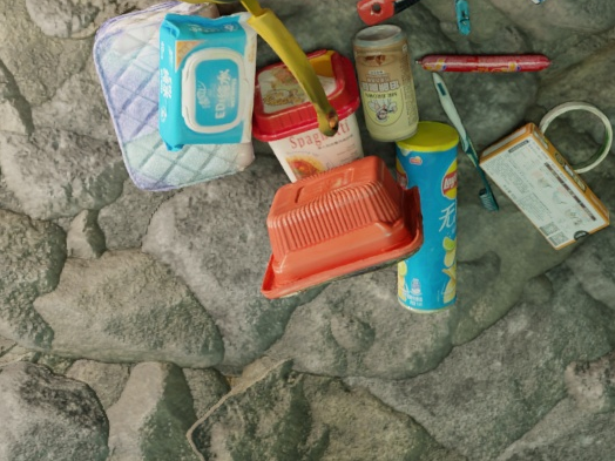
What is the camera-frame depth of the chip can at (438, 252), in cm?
121.3
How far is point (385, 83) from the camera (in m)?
1.128
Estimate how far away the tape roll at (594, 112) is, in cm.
122.4
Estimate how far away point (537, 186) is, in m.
1.213
